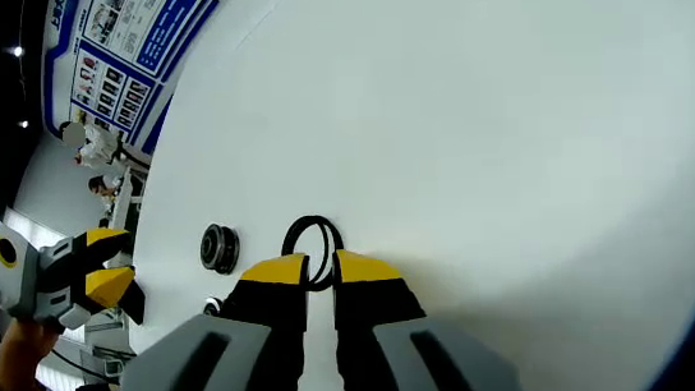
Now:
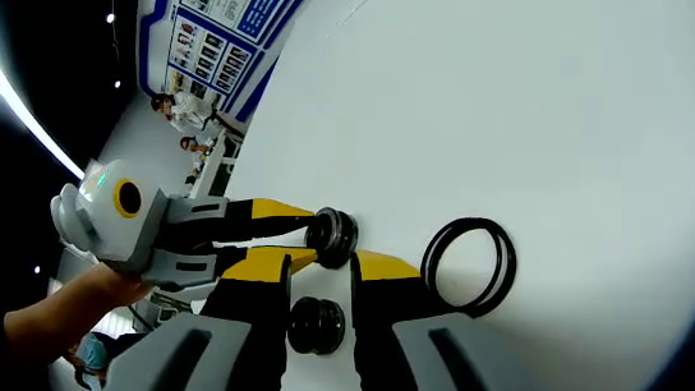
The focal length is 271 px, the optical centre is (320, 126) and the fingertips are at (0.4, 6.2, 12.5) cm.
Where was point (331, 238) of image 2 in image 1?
[217, 248]
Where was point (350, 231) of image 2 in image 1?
[232, 241]
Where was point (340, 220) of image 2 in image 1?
[223, 234]
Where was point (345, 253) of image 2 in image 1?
[231, 260]
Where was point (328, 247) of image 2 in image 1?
[217, 256]
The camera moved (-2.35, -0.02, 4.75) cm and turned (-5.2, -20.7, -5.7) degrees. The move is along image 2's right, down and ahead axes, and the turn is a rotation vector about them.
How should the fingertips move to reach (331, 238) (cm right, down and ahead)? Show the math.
In image 1: (217, 248)
Lens distortion: too large to triangulate
Estimated depth ≈ 16.8 cm
Right of the camera ≈ 0.7 cm
Down from the camera ≈ 7.4 cm
From the fingertips = (right, down, depth) − fingertips = (0.7, 7.4, 16.8) − (0.4, 6.2, 12.5) = (0.3, 1.2, 4.3) cm
Would closing now pinch that exact spot? no
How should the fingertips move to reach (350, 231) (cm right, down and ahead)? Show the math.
In image 1: (232, 241)
Lens distortion: too large to triangulate
Estimated depth ≈ 17.0 cm
Right of the camera ≈ 1.9 cm
Down from the camera ≈ 7.0 cm
From the fingertips = (right, down, depth) − fingertips = (1.9, 7.0, 17.0) − (0.4, 6.2, 12.5) = (1.5, 0.8, 4.5) cm
Would closing now pinch that exact spot? no
